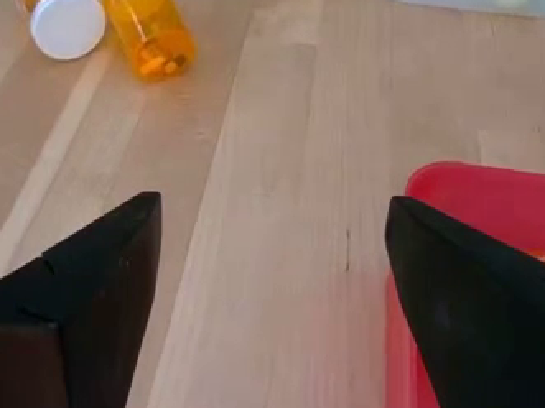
- the translucent orange medicine bottle at pixel (145,18) distance along gripper axis: 22.1 cm
- hand-frame displacement to the white cap at pixel (68,18): 10.7 cm to the left, 0.9 cm up, 22.6 cm forward
- the translucent orange medicine bottle at pixel (145,18) L/R: Left
